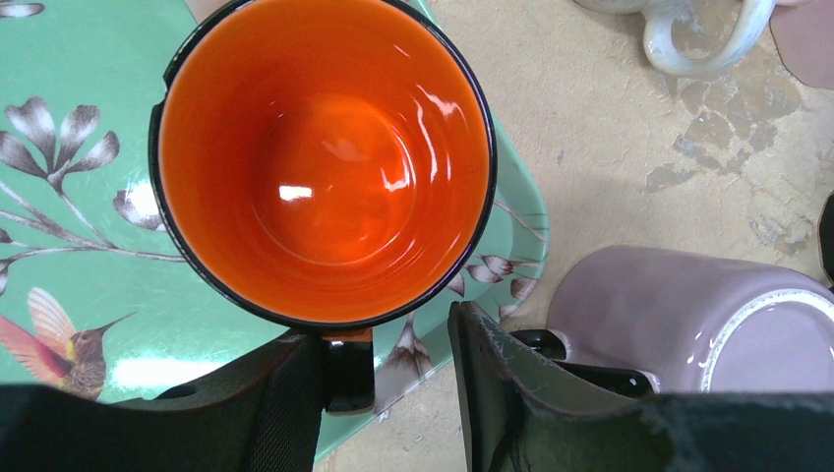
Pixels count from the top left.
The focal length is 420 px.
Q: If objects are stored in an array ordered by image column, with index 0 at the left, which gets index 0: the mug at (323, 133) or the handle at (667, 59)?
A: The mug
Q: Suppose a light puff of air blows the mug slightly toward the camera's left. Do the mug and the handle end up further apart or closer together?
A: Further apart
Q: In a nearest-first ordering of the handle and the mug by distance from the camera, would placing the mug second be wrong or correct?
A: Wrong
Q: In a depth image where larger numbers mean farther from the camera, which would have the larger value, the handle or the mug?
A: The handle
Q: Which vertical line of a 3x3 composition grid lies farther from the green floral tray at (120, 326): right or left?
A: Right
